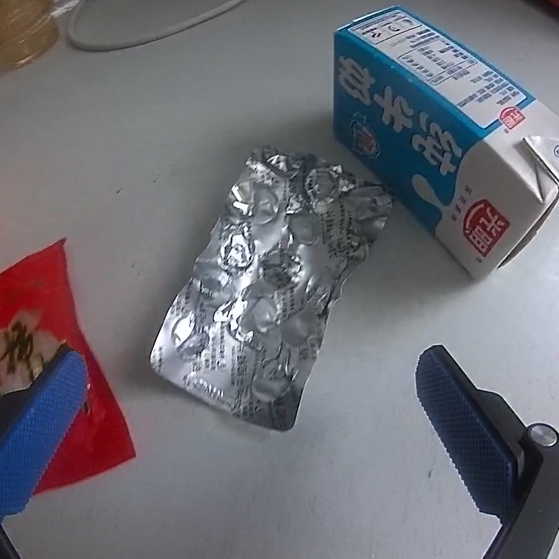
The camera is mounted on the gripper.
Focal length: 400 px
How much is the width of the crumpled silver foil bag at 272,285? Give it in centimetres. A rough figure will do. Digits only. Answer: 6
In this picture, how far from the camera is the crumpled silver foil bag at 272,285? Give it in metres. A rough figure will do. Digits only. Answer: 0.17
